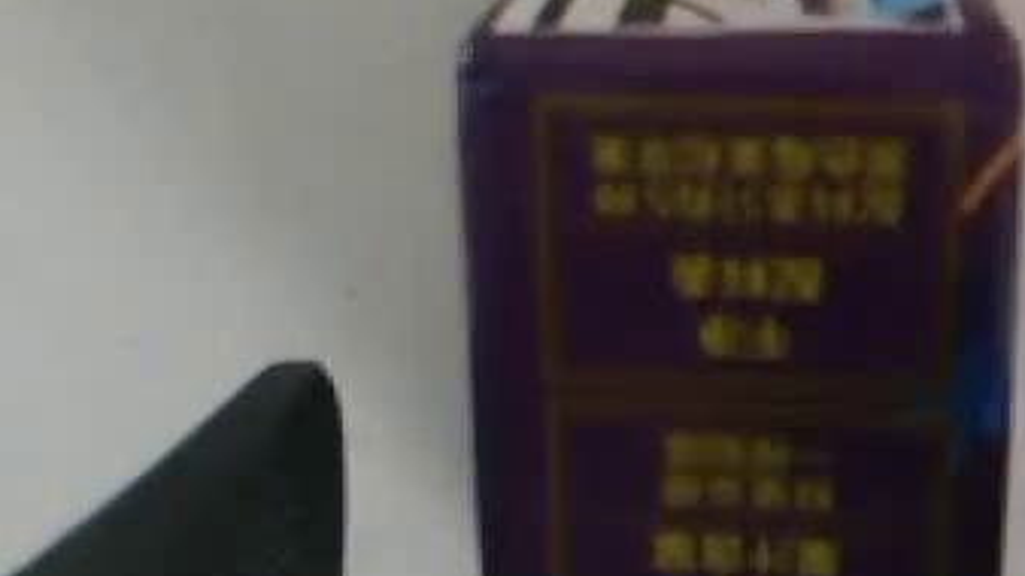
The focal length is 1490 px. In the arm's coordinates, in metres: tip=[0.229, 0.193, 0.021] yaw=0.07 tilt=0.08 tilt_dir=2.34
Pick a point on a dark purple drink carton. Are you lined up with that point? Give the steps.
Dark purple drink carton: pixel (750, 413)
Going straight down, the gripper lands at: (709, 469)
Error right in the image ≈ 0.003 m
Error up in the image ≈ 0.020 m
Image right, in the arm's axes = (cos(yaw), sin(yaw)) = (cos(0.07), sin(0.07)) = (0.998, 0.070)
Image up, in the arm's axes = (-sin(yaw), cos(yaw)) = (-0.070, 0.998)
Move = error right * image right + error up * image up = 0.003 * (0.998, 0.070) + 0.020 * (-0.070, 0.998) = (0.002, 0.020) m
New position = tip + move = (0.229, 0.193) + (0.002, 0.020) = (0.231, 0.213) m
Length of the move = sqrt(0.002^2 + 0.020^2) = 0.02010 m
Lined up (within 0.02 m)? 0.02010 >= 0.02, so no
